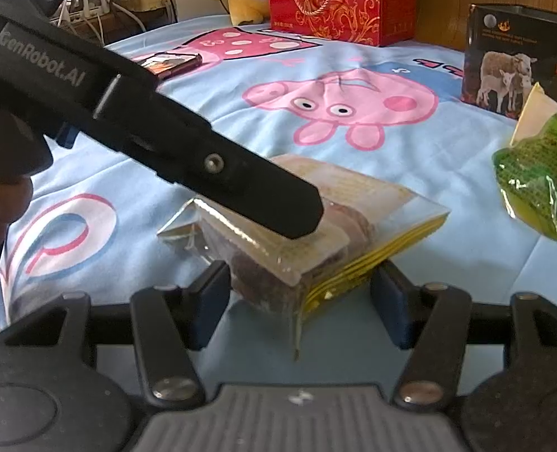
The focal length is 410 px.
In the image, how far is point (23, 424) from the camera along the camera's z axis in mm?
47

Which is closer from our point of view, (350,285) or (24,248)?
(350,285)

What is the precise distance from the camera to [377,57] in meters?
0.427

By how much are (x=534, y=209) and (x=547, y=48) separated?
0.144 m

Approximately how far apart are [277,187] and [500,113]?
0.268m

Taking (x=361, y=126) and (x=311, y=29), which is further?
(x=311, y=29)

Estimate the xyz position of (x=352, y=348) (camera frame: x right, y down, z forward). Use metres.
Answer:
(0.025, 0.043, 0.140)

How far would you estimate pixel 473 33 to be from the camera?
278 mm

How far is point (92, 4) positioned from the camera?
29.71 inches

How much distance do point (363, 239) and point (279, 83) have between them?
27.5 centimetres

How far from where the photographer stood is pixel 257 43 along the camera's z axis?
0.524 m

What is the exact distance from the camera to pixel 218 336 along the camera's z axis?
0.147 meters

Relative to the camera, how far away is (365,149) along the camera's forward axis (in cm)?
25.5

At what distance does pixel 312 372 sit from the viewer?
0.443 feet

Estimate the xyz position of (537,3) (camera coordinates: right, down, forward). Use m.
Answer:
(0.325, -0.270, 0.398)

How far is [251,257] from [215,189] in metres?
0.035

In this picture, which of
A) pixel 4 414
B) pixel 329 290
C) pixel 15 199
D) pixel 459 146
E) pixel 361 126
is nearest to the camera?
pixel 4 414

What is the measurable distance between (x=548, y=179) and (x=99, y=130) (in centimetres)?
19.9

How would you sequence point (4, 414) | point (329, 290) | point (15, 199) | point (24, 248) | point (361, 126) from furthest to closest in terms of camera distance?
point (361, 126) > point (24, 248) > point (15, 199) > point (329, 290) > point (4, 414)

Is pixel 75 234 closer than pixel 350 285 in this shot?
No

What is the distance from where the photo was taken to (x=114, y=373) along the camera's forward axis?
12.7cm

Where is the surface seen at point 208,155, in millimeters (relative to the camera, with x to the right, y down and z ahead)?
(-17, -17, 101)

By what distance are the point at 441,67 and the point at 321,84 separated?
146 millimetres
